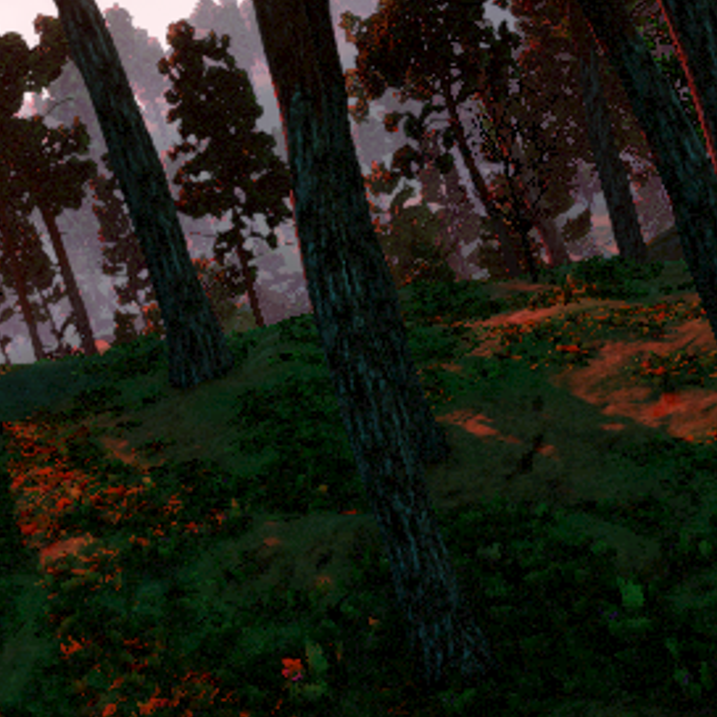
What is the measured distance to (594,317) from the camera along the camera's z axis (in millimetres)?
17836

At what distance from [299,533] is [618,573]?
13.3 ft

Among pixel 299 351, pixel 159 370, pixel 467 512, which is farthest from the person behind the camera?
pixel 159 370

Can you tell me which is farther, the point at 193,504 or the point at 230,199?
the point at 230,199

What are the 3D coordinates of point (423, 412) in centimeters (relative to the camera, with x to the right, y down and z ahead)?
(95, 79, 1422)

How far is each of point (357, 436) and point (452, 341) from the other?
11.2 meters

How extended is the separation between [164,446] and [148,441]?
53 centimetres

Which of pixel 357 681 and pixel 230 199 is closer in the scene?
pixel 357 681

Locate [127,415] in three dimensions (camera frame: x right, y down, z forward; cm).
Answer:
(-515, 119, 1838)

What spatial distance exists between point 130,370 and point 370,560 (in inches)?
476

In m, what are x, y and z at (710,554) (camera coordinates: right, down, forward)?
(3.80, 2.08, 10.34)

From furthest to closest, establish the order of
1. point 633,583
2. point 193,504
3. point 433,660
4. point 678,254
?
1. point 678,254
2. point 193,504
3. point 633,583
4. point 433,660

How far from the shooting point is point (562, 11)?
63502mm

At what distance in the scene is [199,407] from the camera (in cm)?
1780

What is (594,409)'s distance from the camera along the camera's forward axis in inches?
596

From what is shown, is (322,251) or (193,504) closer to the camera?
(322,251)

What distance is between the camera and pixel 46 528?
13.0 meters

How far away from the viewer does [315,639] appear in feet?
33.7

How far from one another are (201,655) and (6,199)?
51.0 m

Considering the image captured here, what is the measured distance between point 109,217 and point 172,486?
6411 centimetres

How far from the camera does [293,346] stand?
20.1 meters

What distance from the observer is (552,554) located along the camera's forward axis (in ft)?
35.6

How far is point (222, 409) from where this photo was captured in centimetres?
1750
